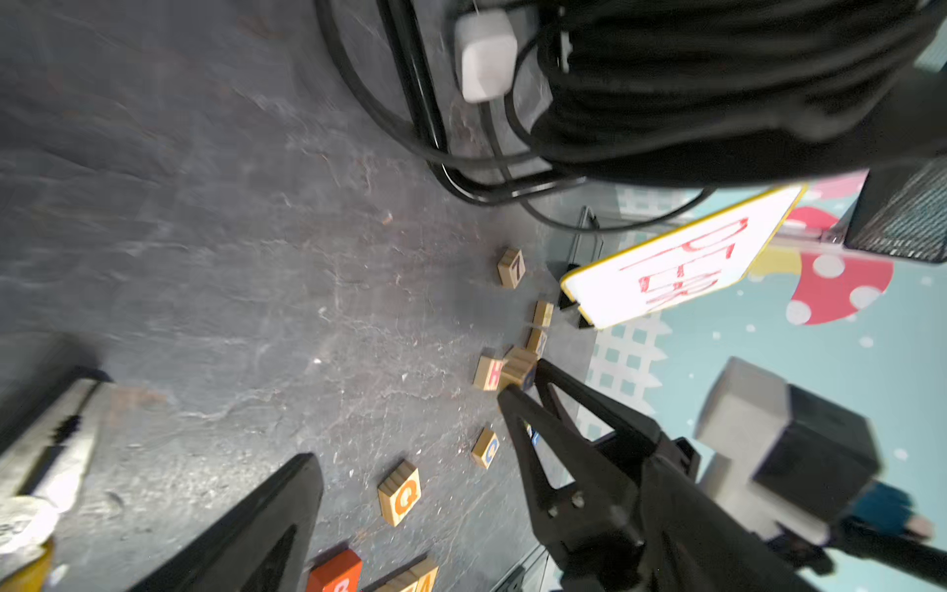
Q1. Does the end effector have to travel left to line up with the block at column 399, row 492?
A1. yes

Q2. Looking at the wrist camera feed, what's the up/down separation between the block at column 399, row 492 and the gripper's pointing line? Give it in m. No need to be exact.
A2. 0.15 metres down

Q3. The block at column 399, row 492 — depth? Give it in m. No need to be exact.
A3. approximately 0.25 metres

